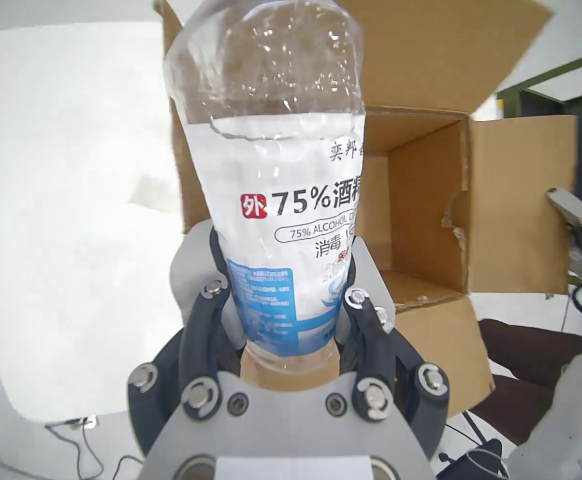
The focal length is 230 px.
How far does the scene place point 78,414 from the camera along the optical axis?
1.092 feet

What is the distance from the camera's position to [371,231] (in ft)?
1.43

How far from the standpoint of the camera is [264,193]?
7.0cm

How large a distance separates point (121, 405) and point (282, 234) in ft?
1.55

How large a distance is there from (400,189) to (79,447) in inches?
59.40

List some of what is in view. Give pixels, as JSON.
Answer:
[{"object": "clear plastic bottle", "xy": [269, 152]}]

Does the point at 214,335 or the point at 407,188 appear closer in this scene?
the point at 214,335

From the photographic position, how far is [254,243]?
0.08m

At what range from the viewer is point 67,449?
83.0cm

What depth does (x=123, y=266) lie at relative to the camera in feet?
1.10

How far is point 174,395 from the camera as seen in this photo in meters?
0.07

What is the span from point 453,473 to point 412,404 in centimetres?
145.6

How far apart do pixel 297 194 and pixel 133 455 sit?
1.41m

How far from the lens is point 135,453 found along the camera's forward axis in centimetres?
89.7

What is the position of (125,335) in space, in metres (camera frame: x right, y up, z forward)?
(-0.256, -0.147, 0.344)

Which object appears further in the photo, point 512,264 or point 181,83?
point 512,264

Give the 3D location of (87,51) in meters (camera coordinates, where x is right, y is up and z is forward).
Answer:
(-0.291, 0.269, 0.297)

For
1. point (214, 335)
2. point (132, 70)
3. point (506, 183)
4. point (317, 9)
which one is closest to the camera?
point (317, 9)
